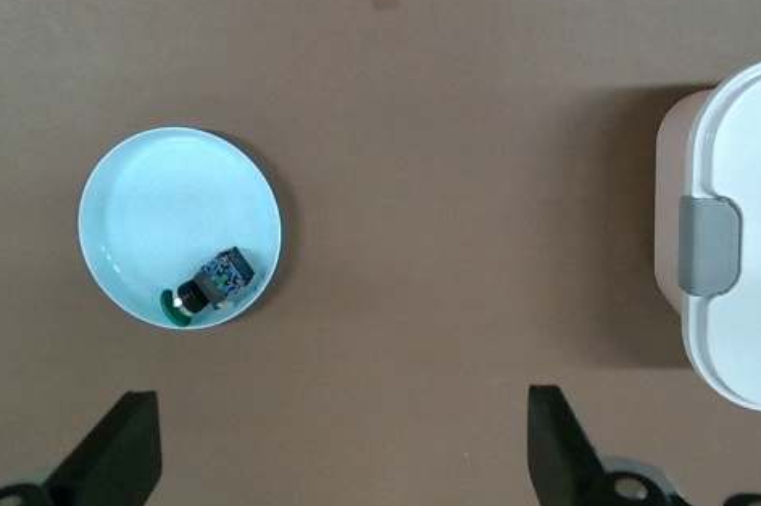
Find the depth of the blue plate seen at (176, 195). Answer in cm. Roughly is fine. Write numbers in words.
Answer: Fifty-seven centimetres.
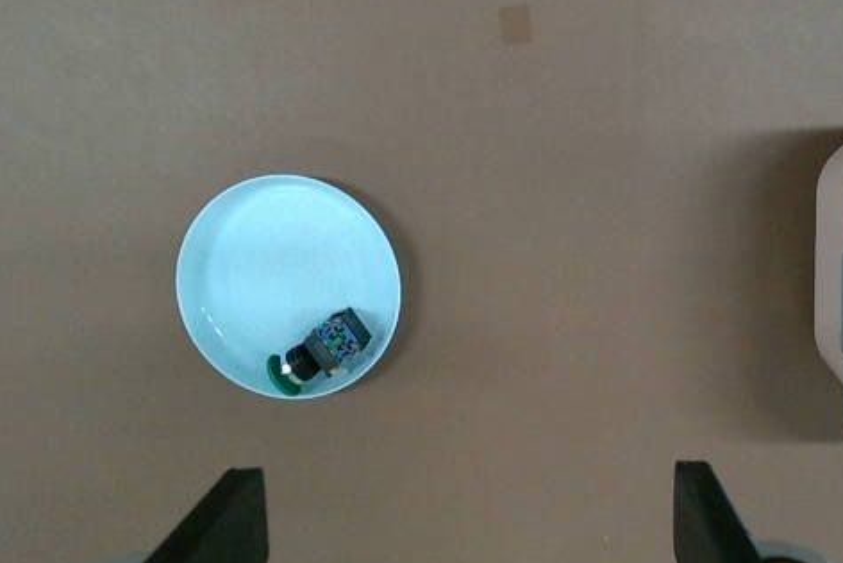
Find the depth of the plate seen at (284, 251). Answer in cm. Roughly is fine. Write numbers in words.
Answer: Fifty-seven centimetres.
